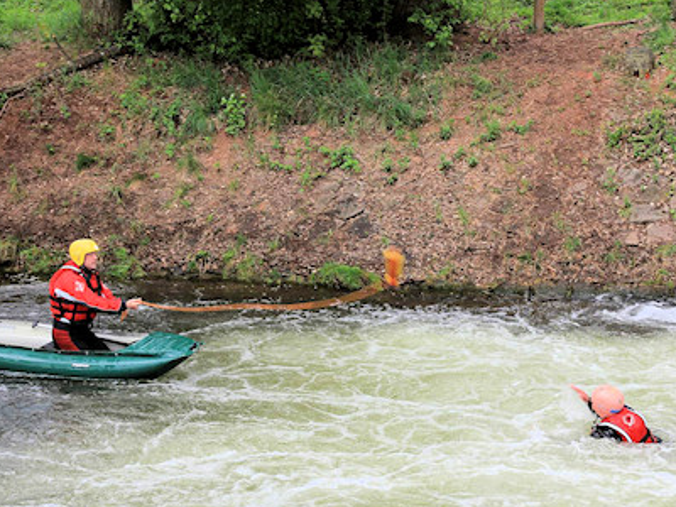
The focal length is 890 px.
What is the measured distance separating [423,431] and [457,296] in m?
3.81

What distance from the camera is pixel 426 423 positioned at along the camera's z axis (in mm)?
7602

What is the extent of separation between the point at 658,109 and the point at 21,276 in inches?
357

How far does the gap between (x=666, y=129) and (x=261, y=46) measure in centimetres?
657

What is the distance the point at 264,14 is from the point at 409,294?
5.59 metres

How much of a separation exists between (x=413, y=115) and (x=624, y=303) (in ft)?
14.9

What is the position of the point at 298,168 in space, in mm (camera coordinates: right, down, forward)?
(-573, -1236, 13011)

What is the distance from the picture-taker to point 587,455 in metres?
6.82

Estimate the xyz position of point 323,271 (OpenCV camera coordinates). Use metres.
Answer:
(-0.18, 0.23, 11.55)

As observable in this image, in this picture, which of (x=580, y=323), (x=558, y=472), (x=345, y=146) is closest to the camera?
(x=558, y=472)

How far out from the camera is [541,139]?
12636mm

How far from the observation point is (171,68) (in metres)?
15.0

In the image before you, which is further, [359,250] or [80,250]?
[359,250]

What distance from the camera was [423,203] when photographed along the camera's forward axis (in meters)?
12.2

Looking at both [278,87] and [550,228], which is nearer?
[550,228]

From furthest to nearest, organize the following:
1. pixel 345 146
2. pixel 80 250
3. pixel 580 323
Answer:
pixel 345 146
pixel 580 323
pixel 80 250

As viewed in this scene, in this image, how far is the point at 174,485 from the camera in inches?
259

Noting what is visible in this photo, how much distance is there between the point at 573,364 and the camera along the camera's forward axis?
879 centimetres

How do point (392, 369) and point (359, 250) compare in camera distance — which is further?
point (359, 250)

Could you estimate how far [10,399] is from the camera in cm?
836

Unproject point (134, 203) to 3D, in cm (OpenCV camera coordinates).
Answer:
(-293, -71, 1299)

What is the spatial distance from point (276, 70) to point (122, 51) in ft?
9.92

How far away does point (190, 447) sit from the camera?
7227 millimetres
